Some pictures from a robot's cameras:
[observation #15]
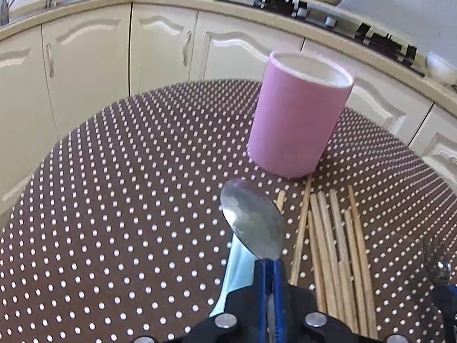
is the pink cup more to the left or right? right
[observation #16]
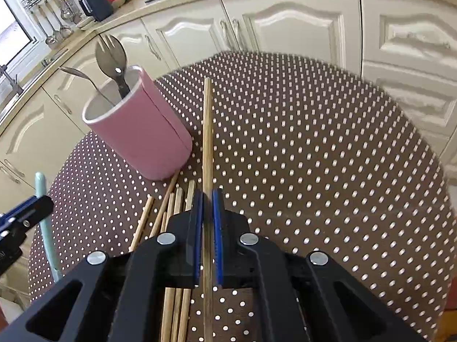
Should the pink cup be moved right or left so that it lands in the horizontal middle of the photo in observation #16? right
